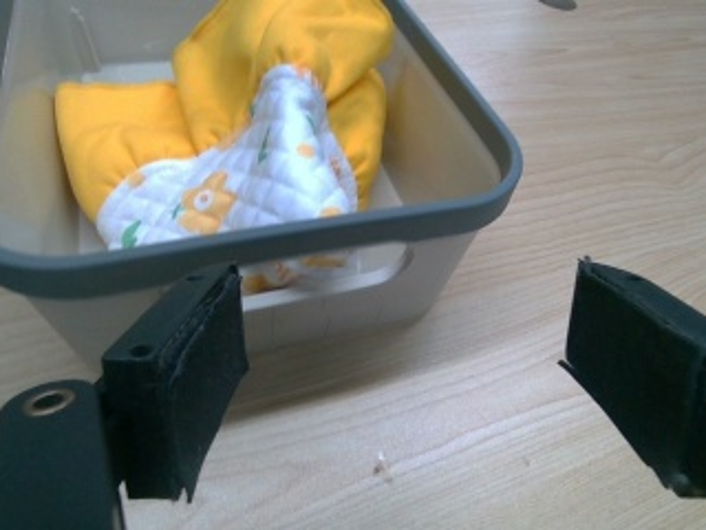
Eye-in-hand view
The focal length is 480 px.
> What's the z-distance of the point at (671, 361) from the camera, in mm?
It's roughly 72 mm from the lens.
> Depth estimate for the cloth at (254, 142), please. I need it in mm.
About 199 mm from the camera.
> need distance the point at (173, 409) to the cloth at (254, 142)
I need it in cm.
That's roughly 15.1 cm.
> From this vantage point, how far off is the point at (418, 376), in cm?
It's roughly 21.9 cm from the lens.
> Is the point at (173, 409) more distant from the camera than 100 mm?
no
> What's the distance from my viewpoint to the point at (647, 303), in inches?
It's 3.1 in away.
